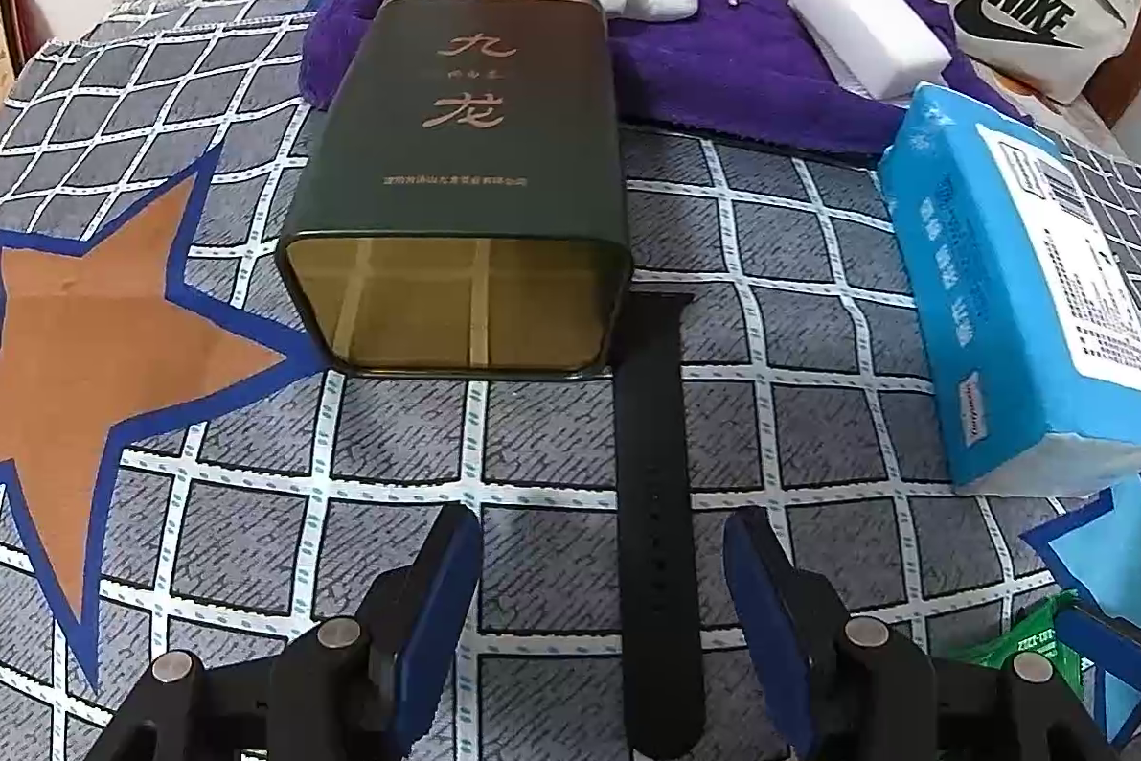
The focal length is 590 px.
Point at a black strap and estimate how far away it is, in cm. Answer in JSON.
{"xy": [657, 519], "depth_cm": 15.3}
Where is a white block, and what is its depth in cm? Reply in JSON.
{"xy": [870, 24], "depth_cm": 22.9}
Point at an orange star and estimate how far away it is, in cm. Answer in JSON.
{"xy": [95, 357], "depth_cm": 14.2}
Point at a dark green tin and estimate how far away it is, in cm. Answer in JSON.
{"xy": [468, 193], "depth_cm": 11.7}
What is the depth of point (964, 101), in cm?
19.1
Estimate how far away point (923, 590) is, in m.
0.151
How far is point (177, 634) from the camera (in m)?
0.113
